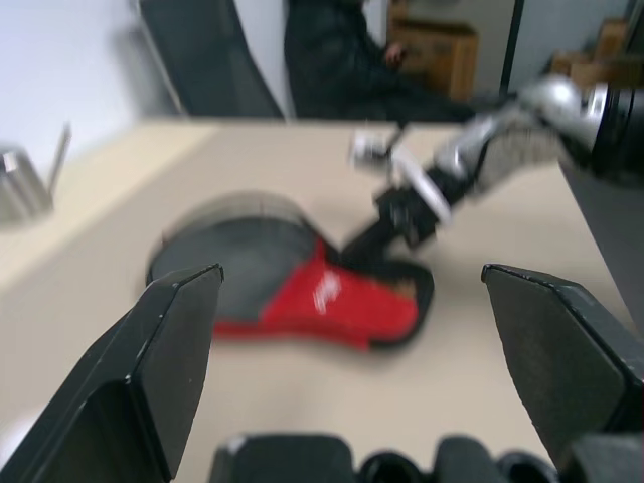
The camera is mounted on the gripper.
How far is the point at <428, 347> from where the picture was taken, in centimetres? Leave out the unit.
29.5
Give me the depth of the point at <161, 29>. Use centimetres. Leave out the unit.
82.6
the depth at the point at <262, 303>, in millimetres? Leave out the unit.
348
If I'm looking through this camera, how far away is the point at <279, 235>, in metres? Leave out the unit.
0.430
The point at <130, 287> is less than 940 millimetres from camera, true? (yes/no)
Yes
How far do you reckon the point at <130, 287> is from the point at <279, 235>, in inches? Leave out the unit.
6.2
